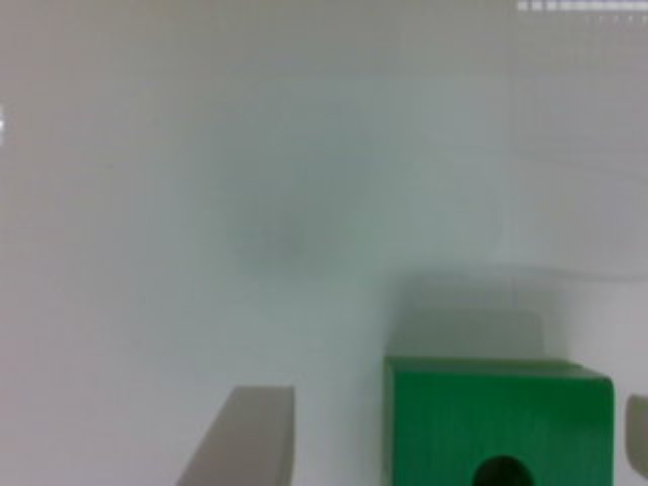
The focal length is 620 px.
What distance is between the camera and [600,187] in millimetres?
199

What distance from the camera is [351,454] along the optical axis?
74mm

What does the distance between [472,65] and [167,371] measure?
5.40 inches

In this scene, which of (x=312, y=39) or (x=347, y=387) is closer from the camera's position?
(x=347, y=387)

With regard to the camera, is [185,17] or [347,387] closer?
[347,387]

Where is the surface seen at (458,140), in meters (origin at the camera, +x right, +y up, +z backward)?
(0.043, 0.032, -0.199)

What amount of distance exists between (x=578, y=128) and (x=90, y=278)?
6.36 inches

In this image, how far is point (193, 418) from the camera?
196 mm

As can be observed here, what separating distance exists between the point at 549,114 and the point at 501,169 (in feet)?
0.076

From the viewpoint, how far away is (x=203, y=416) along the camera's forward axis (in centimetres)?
19.6

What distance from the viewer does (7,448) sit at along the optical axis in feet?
0.637

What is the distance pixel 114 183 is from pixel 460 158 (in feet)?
0.361

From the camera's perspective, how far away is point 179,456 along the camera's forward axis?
0.195 metres

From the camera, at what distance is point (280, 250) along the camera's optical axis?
198 mm

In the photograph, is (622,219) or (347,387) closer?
(347,387)

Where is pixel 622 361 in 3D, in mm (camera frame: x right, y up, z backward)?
(93, -37, -196)

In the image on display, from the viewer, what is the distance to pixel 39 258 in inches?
7.72

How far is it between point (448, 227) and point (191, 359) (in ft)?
0.300

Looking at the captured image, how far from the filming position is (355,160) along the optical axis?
0.651ft

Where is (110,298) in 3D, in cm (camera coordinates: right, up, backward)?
(-6.7, -1.8, -19.6)

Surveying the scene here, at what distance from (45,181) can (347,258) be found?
0.098 meters
